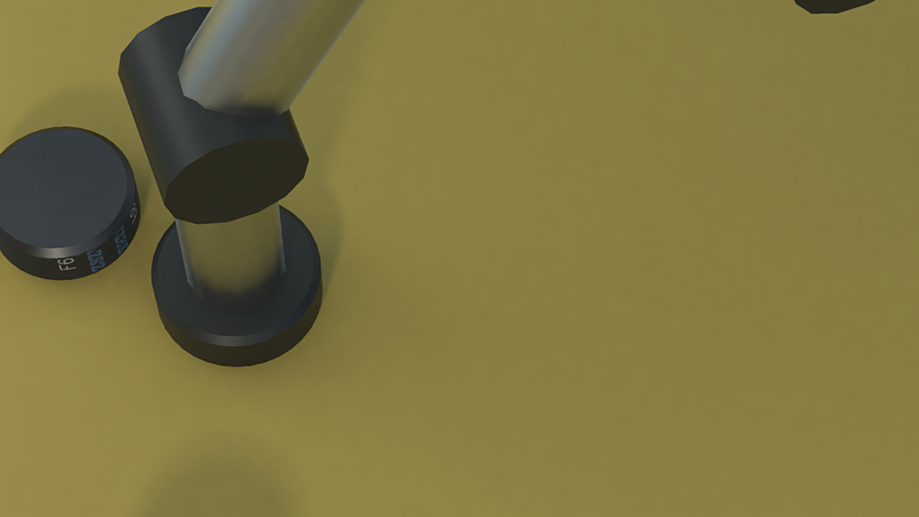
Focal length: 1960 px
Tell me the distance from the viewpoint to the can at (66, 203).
About 109.2 centimeters.

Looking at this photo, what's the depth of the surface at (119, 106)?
Somewhere near 116.3 centimeters.

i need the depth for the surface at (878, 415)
Maybe 108.6 centimeters.

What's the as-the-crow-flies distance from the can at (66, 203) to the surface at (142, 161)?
Around 6.9 centimeters.

